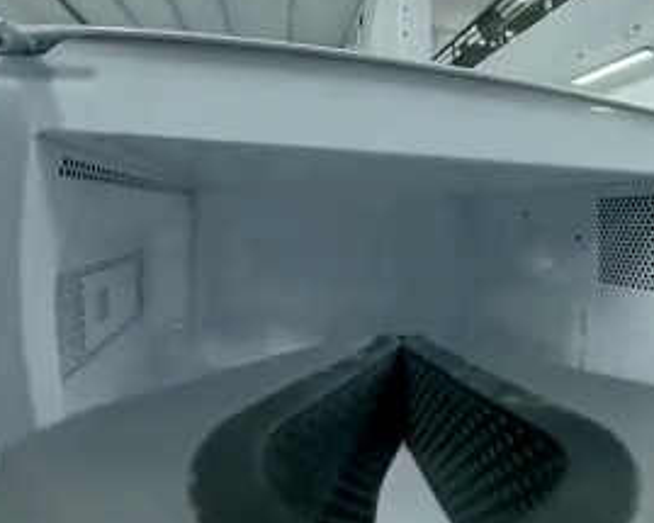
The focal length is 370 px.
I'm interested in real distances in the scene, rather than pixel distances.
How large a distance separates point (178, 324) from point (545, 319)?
0.31 meters

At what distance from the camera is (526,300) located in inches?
11.05

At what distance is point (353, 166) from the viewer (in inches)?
5.60

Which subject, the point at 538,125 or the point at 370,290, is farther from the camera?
the point at 370,290

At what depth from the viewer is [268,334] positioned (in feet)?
1.23

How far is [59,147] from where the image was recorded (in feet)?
0.38

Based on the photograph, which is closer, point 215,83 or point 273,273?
point 215,83

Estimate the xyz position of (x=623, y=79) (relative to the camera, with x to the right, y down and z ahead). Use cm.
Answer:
(333.7, -191.0, 292.4)

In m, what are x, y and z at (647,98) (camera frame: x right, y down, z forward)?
(3.408, -1.567, 2.705)

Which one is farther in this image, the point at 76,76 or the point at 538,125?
the point at 538,125

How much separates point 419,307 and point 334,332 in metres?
0.09

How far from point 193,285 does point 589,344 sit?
12.90 inches

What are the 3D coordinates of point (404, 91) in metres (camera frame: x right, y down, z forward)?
(0.024, -0.054, 0.106)

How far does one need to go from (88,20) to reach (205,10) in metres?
0.45

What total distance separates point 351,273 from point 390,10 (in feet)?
1.94

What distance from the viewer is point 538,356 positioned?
0.878ft

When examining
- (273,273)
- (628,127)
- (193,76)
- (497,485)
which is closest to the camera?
(497,485)

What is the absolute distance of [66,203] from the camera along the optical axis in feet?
0.44

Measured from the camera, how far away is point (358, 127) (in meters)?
0.11

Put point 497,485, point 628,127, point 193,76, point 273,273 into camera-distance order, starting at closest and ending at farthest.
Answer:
point 497,485, point 193,76, point 628,127, point 273,273

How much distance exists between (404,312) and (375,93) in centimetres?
31.2

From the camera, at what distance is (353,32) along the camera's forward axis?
3.226ft

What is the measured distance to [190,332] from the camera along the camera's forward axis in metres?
0.35
